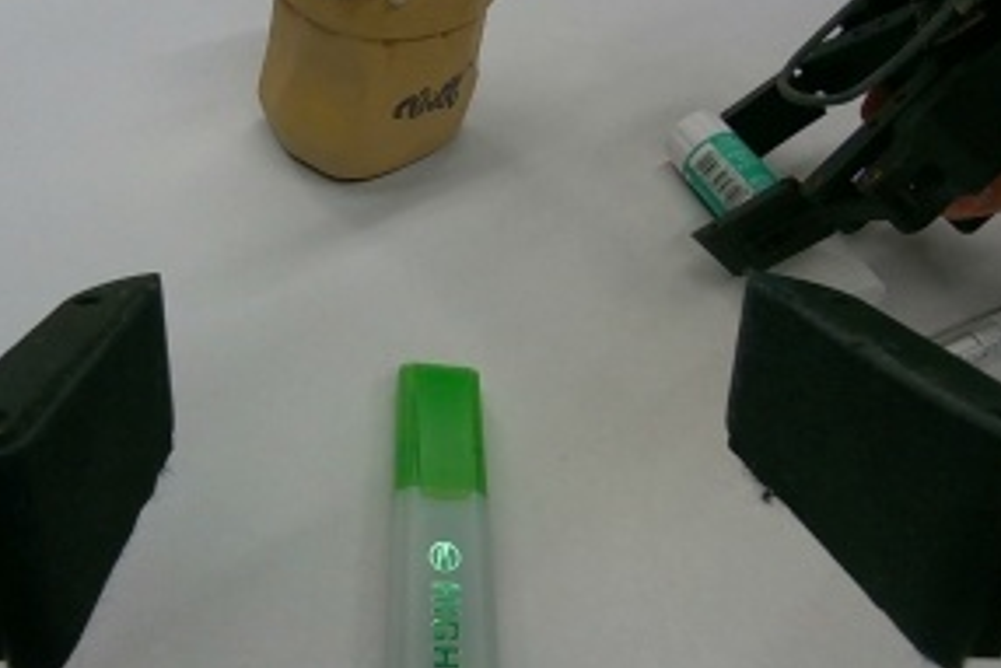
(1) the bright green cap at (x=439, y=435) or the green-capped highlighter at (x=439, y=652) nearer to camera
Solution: the green-capped highlighter
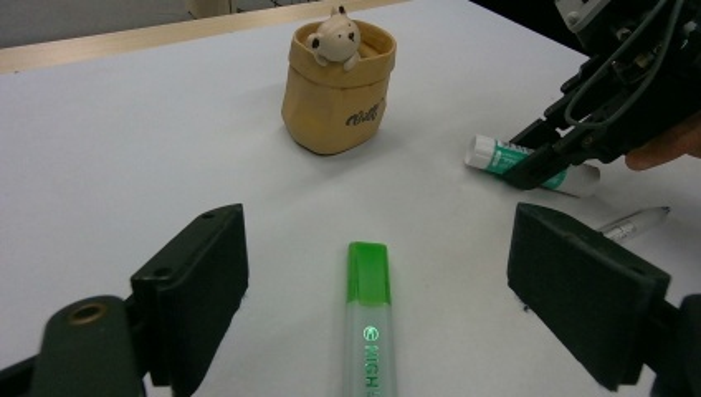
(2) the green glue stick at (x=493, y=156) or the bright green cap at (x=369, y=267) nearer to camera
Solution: the bright green cap
